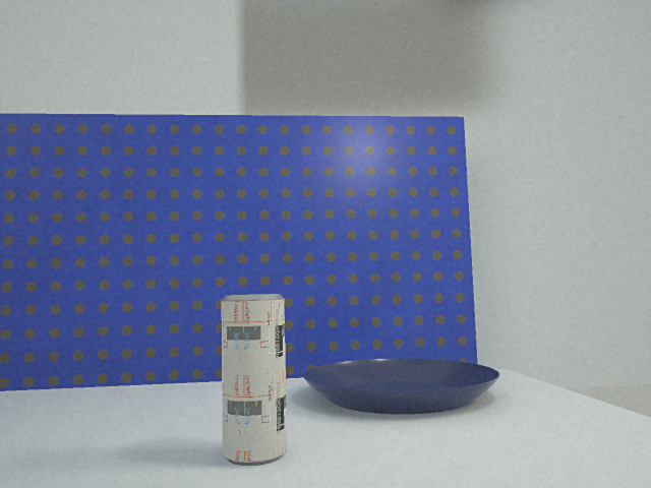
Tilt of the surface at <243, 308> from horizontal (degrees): 90 deg
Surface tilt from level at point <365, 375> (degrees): 39 deg
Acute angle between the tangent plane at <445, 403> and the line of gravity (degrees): 50 deg
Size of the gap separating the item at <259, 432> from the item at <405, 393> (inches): 4.4 in
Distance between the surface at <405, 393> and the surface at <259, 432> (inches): 7.0 in
